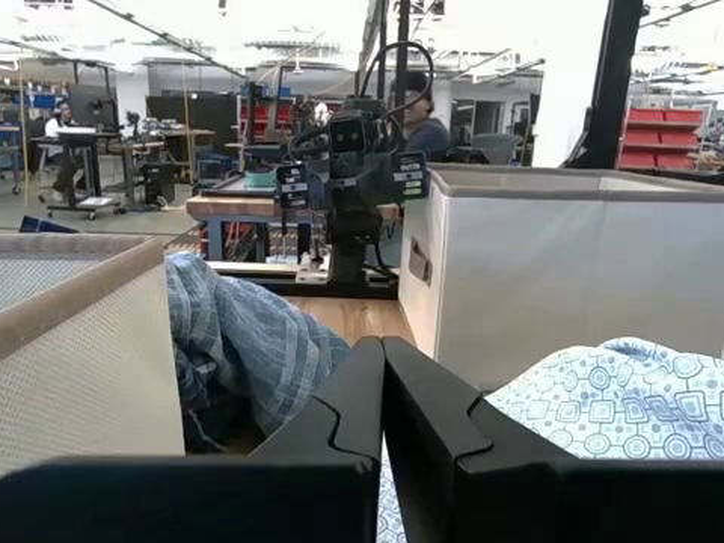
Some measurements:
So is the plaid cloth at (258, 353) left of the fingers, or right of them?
Left.
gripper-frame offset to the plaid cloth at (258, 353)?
Left: 0.072 m / down: 0.120 m / forward: 0.221 m.
